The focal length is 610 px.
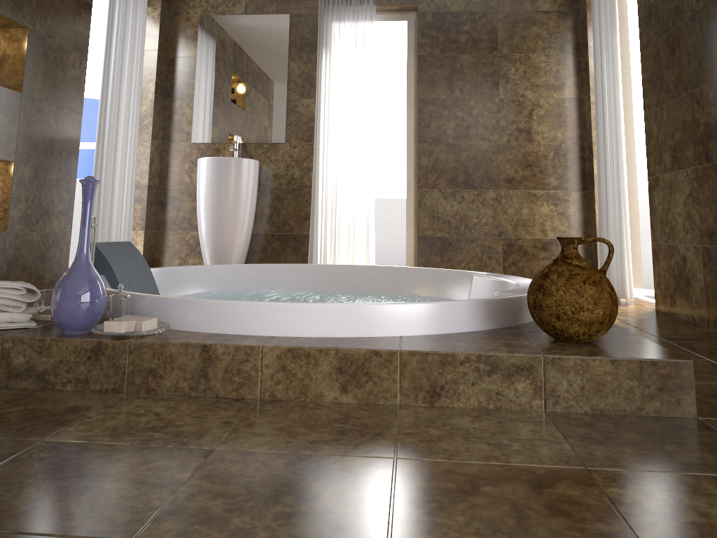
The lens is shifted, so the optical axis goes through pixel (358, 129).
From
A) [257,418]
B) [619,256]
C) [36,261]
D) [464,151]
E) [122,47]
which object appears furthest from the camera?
[464,151]

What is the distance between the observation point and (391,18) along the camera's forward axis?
5.02m

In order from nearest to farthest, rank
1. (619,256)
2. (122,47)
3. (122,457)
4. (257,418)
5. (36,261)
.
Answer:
(122,457) → (257,418) → (36,261) → (619,256) → (122,47)

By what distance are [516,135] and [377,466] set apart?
3856 mm

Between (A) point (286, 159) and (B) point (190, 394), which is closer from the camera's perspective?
(B) point (190, 394)

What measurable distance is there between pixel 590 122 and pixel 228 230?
2760mm

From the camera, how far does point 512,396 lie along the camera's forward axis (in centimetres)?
140

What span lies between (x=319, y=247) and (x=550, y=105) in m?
2.09

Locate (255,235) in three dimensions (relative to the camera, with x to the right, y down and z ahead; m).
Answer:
(-0.80, 0.83, 4.73)

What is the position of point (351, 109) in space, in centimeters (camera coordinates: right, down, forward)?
(-6, -16, 478)

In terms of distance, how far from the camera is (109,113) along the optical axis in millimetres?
3980

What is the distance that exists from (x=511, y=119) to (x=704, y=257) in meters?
2.12

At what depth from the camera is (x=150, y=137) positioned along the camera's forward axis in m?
4.72

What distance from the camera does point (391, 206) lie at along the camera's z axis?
23.7 ft

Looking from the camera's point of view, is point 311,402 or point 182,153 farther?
point 182,153

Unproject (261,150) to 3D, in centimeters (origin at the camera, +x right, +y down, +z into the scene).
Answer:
(-77, 17, 483)

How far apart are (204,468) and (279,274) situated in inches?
86.9

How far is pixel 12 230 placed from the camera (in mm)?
3084

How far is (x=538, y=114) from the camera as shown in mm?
4686

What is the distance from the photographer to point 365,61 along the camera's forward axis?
4856 mm

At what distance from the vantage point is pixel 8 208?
3.06 m

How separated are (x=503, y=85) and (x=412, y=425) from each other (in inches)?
148
